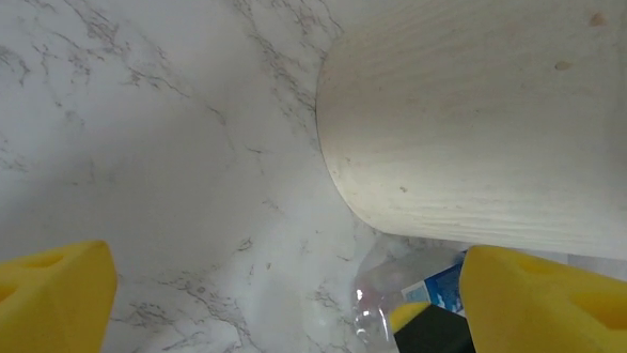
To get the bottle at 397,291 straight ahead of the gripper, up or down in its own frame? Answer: down
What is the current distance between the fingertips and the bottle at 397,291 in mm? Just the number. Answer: 280
